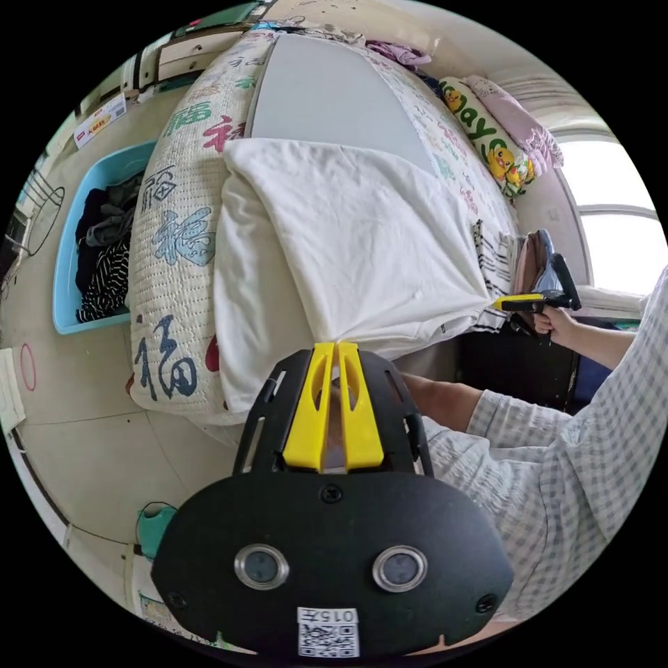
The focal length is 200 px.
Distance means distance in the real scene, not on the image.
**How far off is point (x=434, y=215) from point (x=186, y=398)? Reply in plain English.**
Estimated: 44.2 centimeters.

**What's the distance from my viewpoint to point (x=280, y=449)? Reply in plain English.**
I'd say 6.3 centimeters.

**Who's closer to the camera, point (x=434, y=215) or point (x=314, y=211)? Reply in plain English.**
It looks like point (x=314, y=211) is nearer.

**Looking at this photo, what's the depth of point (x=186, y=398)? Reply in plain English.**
I'd say 15.4 centimeters.

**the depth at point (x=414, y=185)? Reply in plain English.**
Estimated at 25.1 centimeters.

